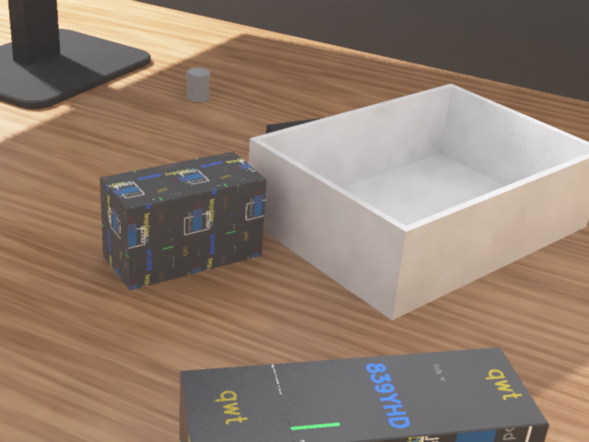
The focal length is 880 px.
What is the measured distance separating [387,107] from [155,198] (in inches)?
11.22

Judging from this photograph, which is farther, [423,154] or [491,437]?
[423,154]

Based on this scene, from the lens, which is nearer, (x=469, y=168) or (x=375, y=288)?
(x=375, y=288)

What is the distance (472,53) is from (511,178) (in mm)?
483

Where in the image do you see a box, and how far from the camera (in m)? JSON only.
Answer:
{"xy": [181, 218], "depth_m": 0.676}

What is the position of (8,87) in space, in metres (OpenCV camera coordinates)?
(-0.323, -0.150, 0.990)

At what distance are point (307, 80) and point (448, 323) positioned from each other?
51.2cm

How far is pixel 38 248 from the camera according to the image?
28.55 inches

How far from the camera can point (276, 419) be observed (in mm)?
465

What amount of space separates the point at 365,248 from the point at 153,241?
0.535 ft

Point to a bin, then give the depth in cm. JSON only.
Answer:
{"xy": [415, 182], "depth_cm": 87.3}

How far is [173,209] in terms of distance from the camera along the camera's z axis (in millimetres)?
668

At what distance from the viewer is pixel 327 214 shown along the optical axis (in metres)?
0.70

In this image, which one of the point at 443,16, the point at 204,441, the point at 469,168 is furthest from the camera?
the point at 443,16

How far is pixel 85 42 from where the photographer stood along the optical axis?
3.736 feet

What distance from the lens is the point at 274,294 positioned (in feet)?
2.27

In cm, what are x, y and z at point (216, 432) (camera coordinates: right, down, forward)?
(-4.0, 10.9, 45.3)

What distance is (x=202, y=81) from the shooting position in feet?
3.30

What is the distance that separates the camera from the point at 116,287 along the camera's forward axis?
2.245 feet
